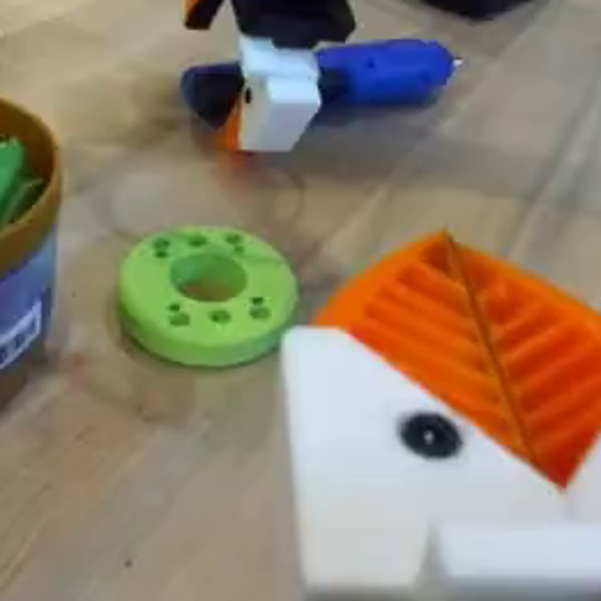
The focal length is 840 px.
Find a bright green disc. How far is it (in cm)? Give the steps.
Location: (210, 291)
Edge pixels: (117, 289), (296, 304)
Size in pixels = √((296 − 117)² + (304 − 289)²) = 180 px
Physical size ≈ 8.6 cm
Distance from the camera = focal length × physical size ÷ size in pixels = 840 × 8.6 ÷ 180 = 40.1 cm
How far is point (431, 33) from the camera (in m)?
0.748
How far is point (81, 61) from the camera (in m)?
0.632
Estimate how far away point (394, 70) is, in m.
0.596
